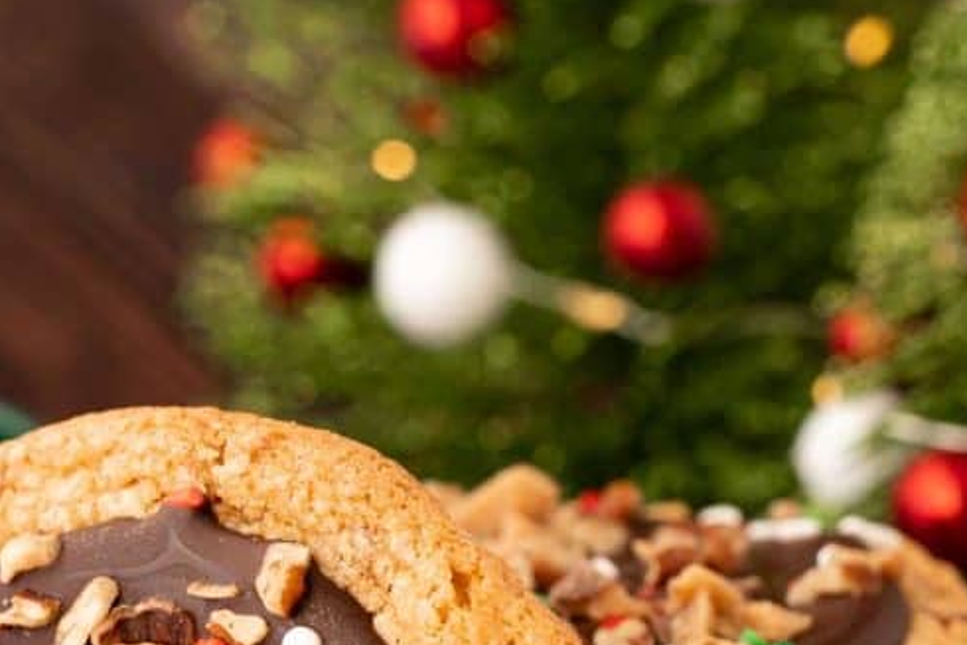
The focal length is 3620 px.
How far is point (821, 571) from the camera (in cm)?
33.3
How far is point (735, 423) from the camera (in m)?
0.518
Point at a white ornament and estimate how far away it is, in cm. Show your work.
Position in the image: (441, 273)
Opposite edges: (401, 334), (482, 214)
Span in the image = √((482 − 401)² + (334 − 214)²) = 145 px
Real span ≈ 2.0 cm
Distance = focal length × real span / span in the image = 3620 × 2.0 / 145 = 49.9 cm
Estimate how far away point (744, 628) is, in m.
0.323
